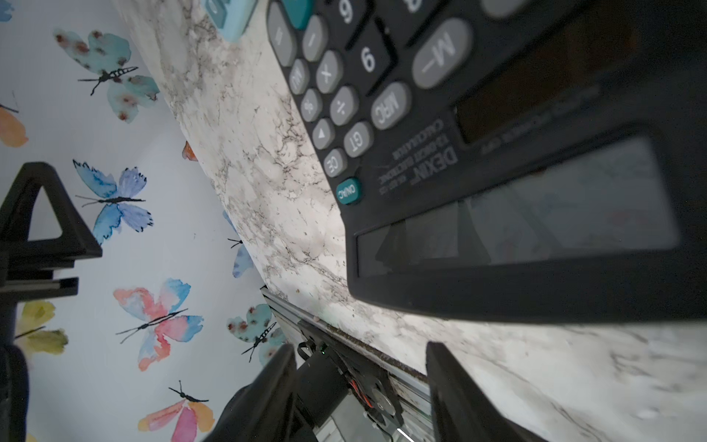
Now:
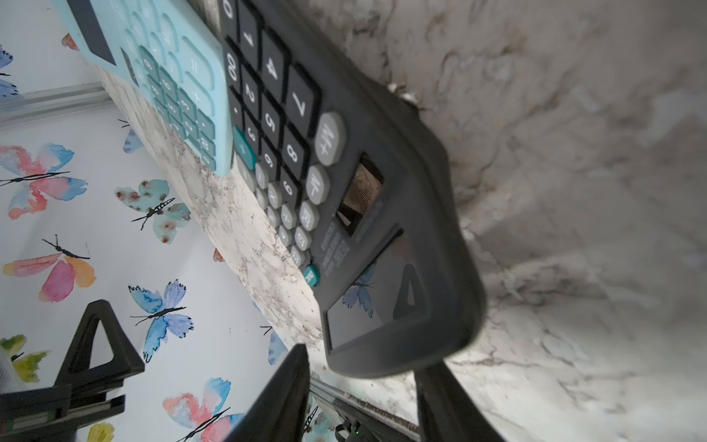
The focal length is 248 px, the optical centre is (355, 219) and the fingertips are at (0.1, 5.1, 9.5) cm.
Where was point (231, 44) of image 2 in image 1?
out of view
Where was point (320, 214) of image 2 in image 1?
[413, 107]
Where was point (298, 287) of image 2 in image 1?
[294, 206]
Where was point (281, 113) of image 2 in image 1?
out of view
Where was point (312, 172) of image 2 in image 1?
[448, 31]
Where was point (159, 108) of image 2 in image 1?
out of view
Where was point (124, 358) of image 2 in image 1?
[77, 238]
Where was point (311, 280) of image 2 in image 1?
[348, 196]
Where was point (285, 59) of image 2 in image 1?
out of view
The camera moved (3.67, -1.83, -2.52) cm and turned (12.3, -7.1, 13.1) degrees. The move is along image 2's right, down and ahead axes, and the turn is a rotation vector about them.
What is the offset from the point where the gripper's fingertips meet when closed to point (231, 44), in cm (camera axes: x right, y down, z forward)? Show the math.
Same point in image 1: out of view, so can't triangulate
Depth by eye ~ 10.1 cm
Right of the camera ~ -5.1 cm
Down from the camera ~ -6.7 cm
From the fingertips = (right, down, depth) - fingertips = (-5.1, -6.7, 10.1) - (0.1, 5.1, 9.5) = (-5.2, -11.8, 0.6) cm
Between the fingers? no
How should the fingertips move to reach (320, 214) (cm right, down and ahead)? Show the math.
Same point in image 1: (413, 107)
Lens distortion: small
Corrected for the turn = (413, 107) rotated by (-12.3, 7.1, -13.1) degrees = (420, 151)
Disparity in x = 420 - 320 = 100 px
Pixels from centre = 420 - 355 = 65 px
Depth = (focal length * move right - pixels from centre * move ahead) / disparity = (248 * 3.67 - 65 * (-2.52)) / 100 = (910.16 - (-163.8)) / 100 = 1073.96 / 100 = 10.7 cm
Right of the camera = (x - centre x) * depth / focal length = (320 - 355) * 10.7 / 248 = -1.5 cm
Down from the camera = (y - centre y) * depth / focal length = (214 - 219) * 10.7 / 248 = -0.2 cm
From the fingertips = (right, down, depth) - fingertips = (-1.5, -0.2, 10.7) - (0.1, 5.1, 9.5) = (-1.6, -5.3, 1.2) cm
Between the fingers? no
